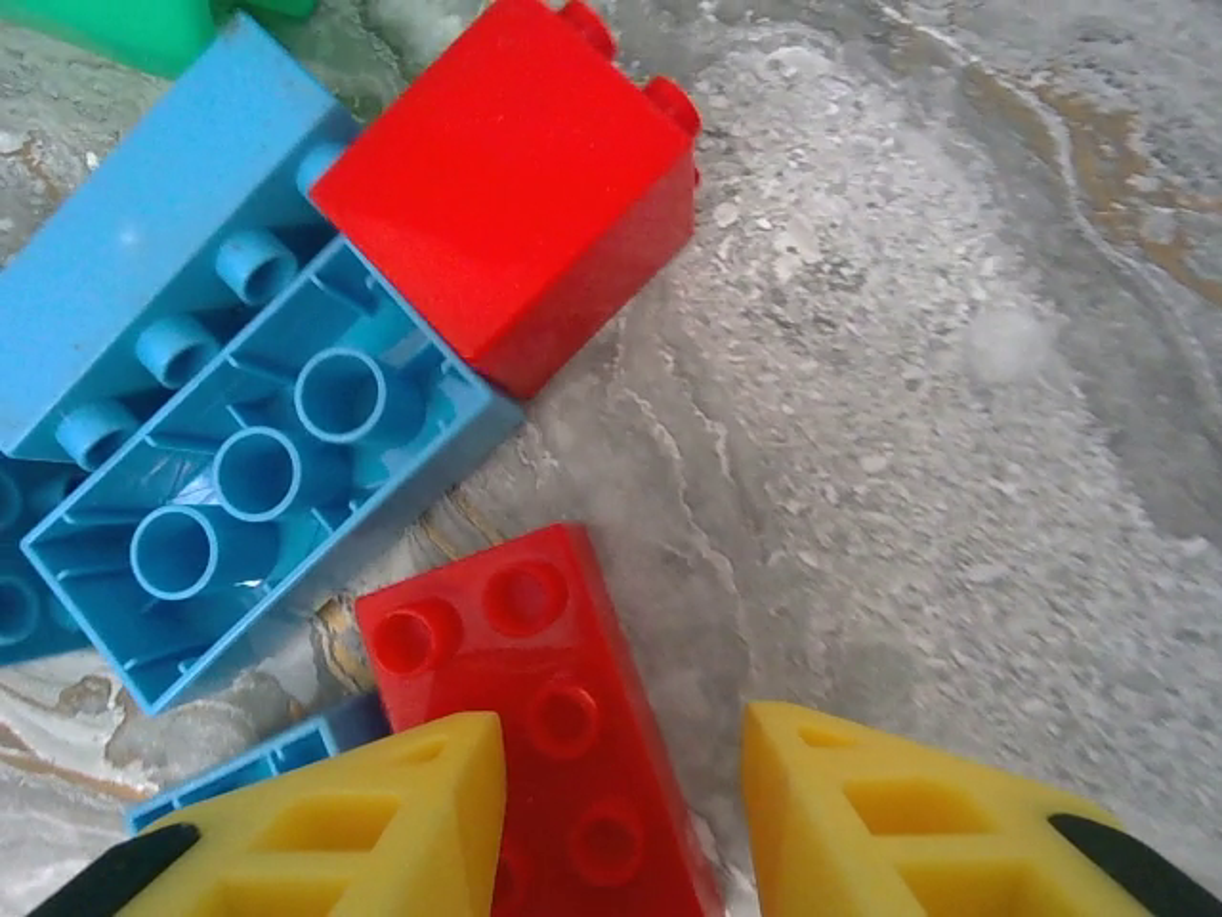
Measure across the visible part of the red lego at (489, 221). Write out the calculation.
Actual span ≈ 3.8 cm
Edge pixels: (410, 301), (629, 82)
Apparent span = √((629 - 410)² + (301 - 82)²) = 310 px
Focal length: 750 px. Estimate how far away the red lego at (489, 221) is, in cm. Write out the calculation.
Depth = focal length · actual span / apparent span = 750 · 3.8 / 310 = 9.2 cm
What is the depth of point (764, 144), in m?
0.12
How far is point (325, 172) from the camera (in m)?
0.09
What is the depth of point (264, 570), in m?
0.11
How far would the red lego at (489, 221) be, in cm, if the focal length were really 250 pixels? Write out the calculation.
Depth = focal length · actual span / apparent span = 250 · 3.8 / 310 = 3.1 cm
